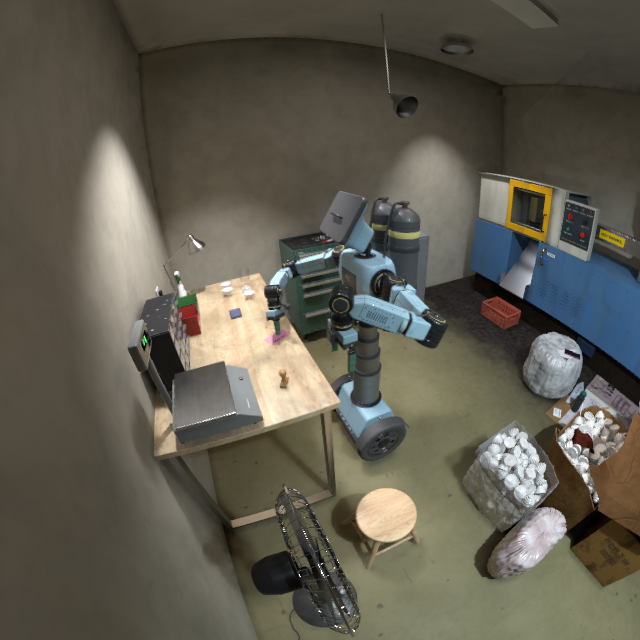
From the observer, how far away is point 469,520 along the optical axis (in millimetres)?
1302

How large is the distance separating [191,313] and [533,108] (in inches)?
182.60

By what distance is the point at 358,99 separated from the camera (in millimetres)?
2372

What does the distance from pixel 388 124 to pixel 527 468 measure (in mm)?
3208

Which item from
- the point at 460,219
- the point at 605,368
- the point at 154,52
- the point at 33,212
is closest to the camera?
the point at 33,212

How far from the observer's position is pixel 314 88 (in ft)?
7.174

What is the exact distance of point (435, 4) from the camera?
1.125 metres

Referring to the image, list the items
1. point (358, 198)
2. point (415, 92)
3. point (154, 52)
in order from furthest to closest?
point (415, 92)
point (154, 52)
point (358, 198)

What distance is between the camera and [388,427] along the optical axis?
1.594 meters

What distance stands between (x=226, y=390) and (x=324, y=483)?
3.413 ft

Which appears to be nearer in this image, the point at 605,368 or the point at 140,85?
the point at 140,85

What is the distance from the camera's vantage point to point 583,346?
2168 millimetres

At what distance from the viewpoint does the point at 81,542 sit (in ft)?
1.044

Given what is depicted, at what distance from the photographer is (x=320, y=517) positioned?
1.458m

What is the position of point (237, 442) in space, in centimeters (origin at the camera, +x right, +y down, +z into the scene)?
(-59.5, 88.3, 196.3)

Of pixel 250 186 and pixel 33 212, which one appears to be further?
pixel 250 186

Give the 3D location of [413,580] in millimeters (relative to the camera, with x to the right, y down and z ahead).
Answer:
(483, 1345, 1063)

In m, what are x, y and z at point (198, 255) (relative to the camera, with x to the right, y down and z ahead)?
(-1.132, -0.601, 2.569)

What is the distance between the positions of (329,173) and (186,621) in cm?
321.6

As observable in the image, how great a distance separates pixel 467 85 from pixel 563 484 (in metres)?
4.221

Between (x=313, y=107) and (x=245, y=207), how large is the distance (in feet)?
3.820

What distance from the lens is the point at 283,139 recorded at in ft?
7.709

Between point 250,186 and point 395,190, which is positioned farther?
point 395,190
